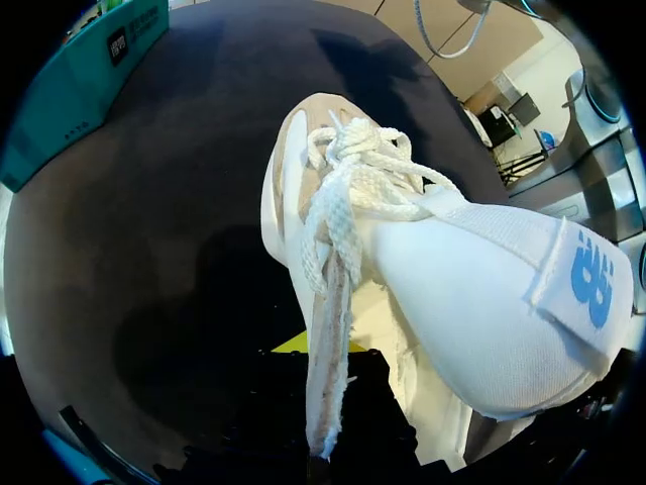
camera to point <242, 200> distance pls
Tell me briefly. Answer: 15.2 centimetres, roughly.
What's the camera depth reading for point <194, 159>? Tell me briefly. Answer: 14.6 centimetres.
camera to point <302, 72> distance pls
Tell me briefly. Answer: The depth is 20.4 centimetres.
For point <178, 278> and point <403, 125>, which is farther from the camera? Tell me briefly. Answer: Point <403, 125>, I'd say.
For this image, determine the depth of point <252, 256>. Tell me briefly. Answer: The camera is 14.6 centimetres from point <252, 256>.
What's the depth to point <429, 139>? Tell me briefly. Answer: Estimated at 23.9 centimetres.
